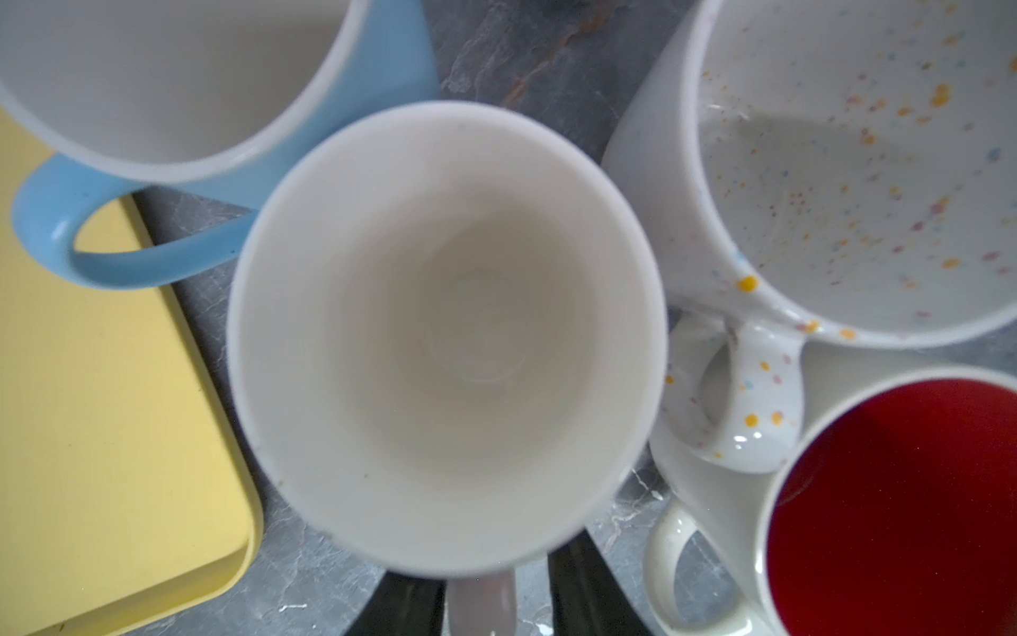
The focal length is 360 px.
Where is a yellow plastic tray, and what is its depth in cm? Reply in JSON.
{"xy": [132, 509], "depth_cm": 18.2}
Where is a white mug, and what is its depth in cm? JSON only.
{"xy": [863, 541], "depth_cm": 12.8}
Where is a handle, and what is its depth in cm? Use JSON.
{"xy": [747, 442], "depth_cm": 8.1}
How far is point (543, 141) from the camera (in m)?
0.066
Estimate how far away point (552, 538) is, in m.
0.063
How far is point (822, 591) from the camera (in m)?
0.119
